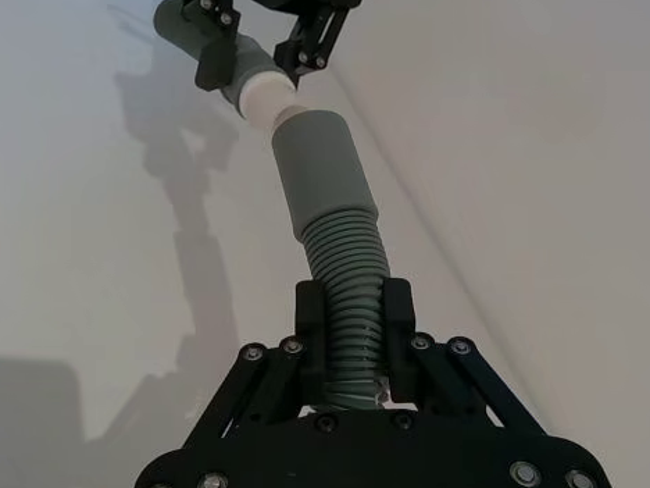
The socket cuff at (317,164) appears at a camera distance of 18.6 cm.
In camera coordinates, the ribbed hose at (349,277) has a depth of 17.2 cm.
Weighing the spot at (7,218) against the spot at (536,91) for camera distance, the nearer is the spot at (7,218).
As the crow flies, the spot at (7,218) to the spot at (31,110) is 7.9 cm.
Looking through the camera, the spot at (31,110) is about 29.1 cm away.
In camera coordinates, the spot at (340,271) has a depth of 17.3 cm.
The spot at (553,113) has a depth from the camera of 58.9 cm.
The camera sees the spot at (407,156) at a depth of 71.2 cm.
